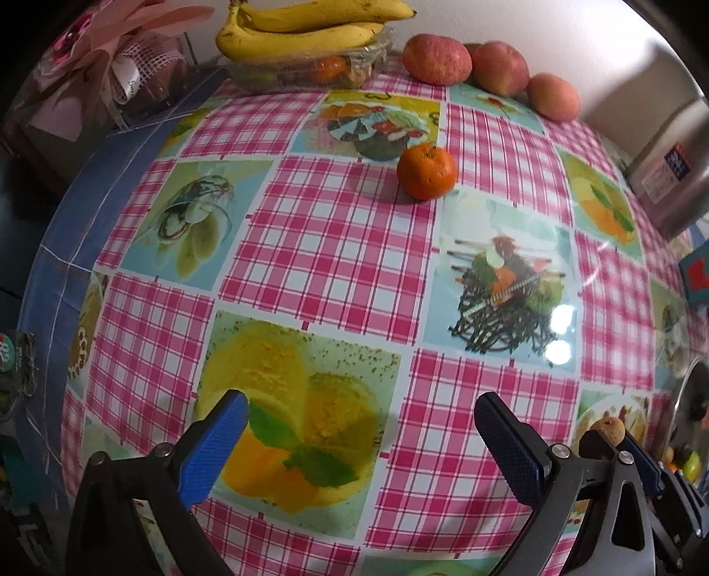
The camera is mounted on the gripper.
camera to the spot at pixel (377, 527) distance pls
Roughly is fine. 5 inches
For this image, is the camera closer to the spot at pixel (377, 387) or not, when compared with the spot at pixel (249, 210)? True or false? True
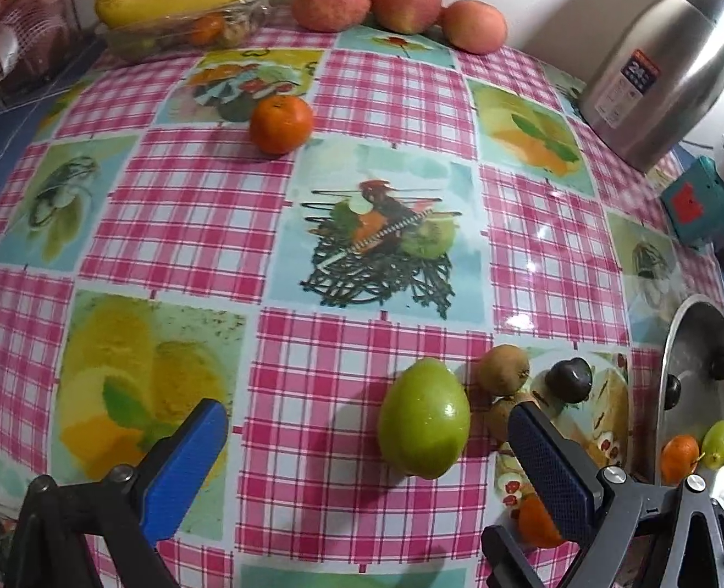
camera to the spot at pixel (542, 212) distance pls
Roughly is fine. 8 inches
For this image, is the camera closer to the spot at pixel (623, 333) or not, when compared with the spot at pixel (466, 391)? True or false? False
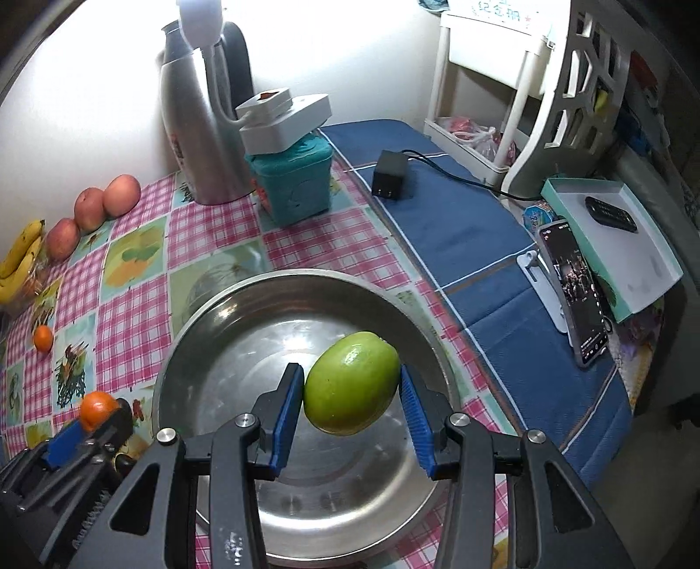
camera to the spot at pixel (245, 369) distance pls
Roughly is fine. 8 inches
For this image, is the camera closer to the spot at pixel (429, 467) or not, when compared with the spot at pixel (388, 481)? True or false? True
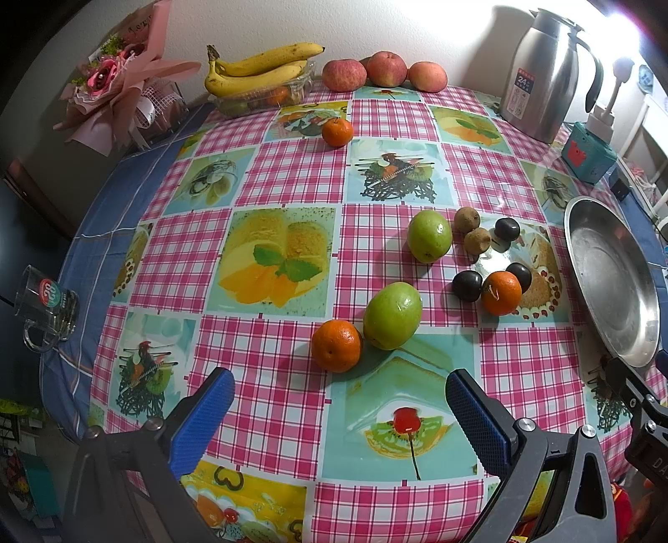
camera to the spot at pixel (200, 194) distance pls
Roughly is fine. 11 inches
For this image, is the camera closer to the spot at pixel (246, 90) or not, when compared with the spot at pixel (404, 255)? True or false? False
